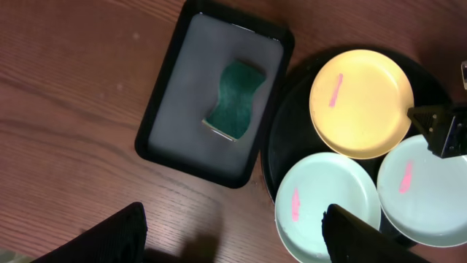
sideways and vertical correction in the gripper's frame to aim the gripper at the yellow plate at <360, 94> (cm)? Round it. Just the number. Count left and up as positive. [-22, -5]
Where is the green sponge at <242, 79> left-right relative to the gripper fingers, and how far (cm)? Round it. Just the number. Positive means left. -1
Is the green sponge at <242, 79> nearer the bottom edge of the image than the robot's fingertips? no
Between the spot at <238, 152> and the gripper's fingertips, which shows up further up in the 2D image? the spot at <238, 152>
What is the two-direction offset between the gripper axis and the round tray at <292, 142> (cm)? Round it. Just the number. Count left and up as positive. [-10, -13]
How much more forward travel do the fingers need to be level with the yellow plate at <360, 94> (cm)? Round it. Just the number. 33
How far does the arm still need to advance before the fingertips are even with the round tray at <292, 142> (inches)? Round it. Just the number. 12
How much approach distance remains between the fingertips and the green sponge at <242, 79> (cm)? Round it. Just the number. 31
